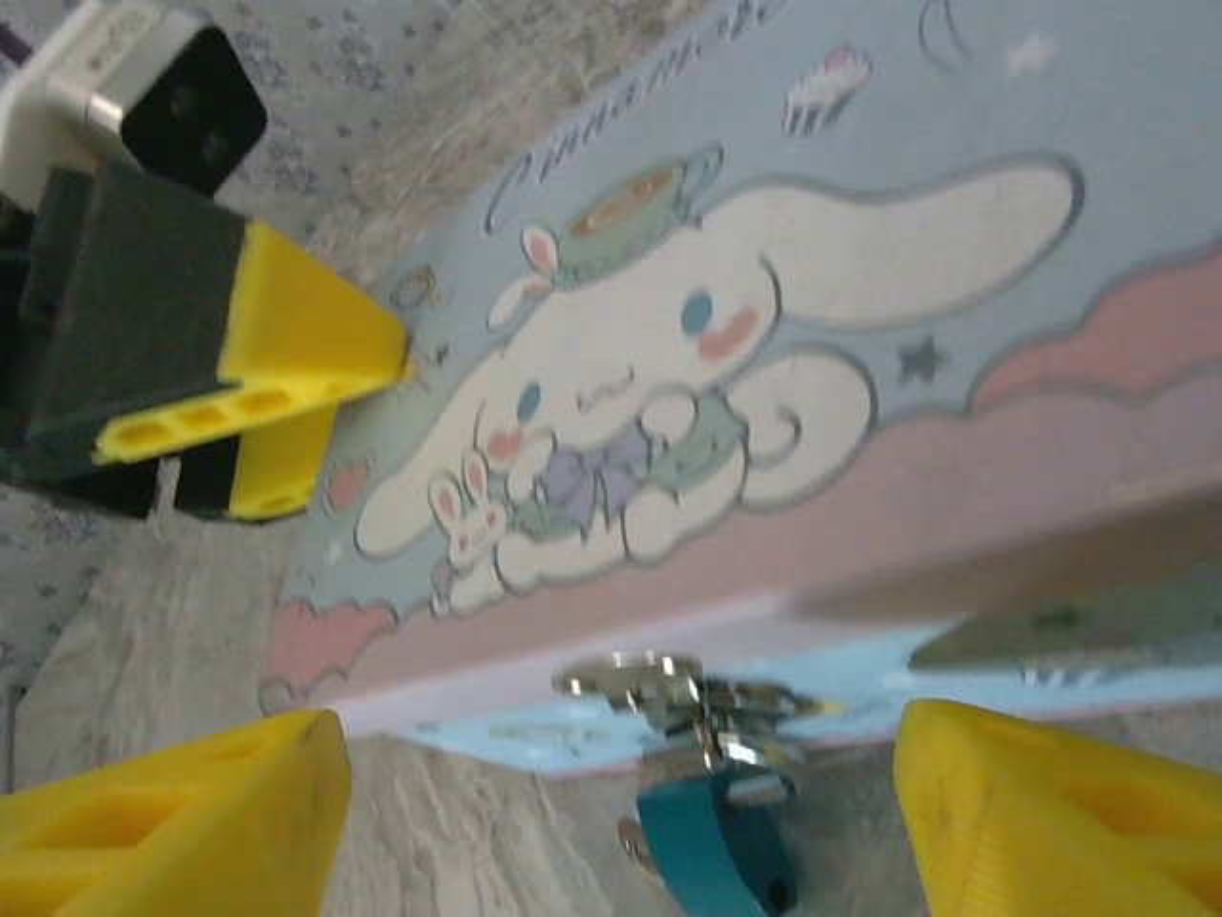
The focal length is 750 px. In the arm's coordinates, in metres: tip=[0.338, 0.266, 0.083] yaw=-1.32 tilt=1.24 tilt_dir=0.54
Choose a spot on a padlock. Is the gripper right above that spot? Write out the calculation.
Padlock: at (716, 864)
Where the gripper would land: (854, 834)
Offset right in the picture ≈ -0.008 m
Offset up in the picture ≈ -0.008 m
Picture right, in the arm's axes = (cos(yaw), sin(yaw)) = (cos(-1.32), sin(-1.32)) = (0.248, -0.969)
Picture up, in the arm's axes = (-sin(yaw), cos(yaw)) = (0.969, 0.248)
Move = offset right × picture right + offset up × picture up = -0.008 × (0.248, -0.969) + (-0.008) × (0.969, 0.248) = (-0.010, 0.006) m
New position = tip + move = (0.338, 0.266) + (-0.010, 0.006) = (0.328, 0.272) m
Length of the move = √((-0.010)² + 0.006²) = 0.012 m
Lined up (within 0.02 m)? 0.012 < 0.02, so yes
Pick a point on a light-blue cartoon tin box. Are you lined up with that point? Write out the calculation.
Light-blue cartoon tin box: at (802, 383)
Where the gripper would land: (854, 834)
Offset right in the picture ≈ 0.038 m, after correcting for the viewing angle (in raw pixels, the point is left of the landing spot)
Offset up in the picture ≈ 0.030 m
Picture right, in the arm's axes = (cos(yaw), sin(yaw)) = (cos(-1.32), sin(-1.32)) = (0.248, -0.969)
Picture up, in the arm's axes = (-sin(yaw), cos(yaw)) = (0.969, 0.248)
Move = offset right × picture right + offset up × picture up = 0.038 × (0.248, -0.969) + 0.030 × (0.969, 0.248) = (0.038, -0.029) m
New position = tip + move = (0.338, 0.266) + (0.038, -0.029) = (0.376, 0.237) m
Length of the move = √(0.038² + (-0.029)²) = 0.048 m
Lined up (within 0.02 m)? 0.048 ≥ 0.02, so no
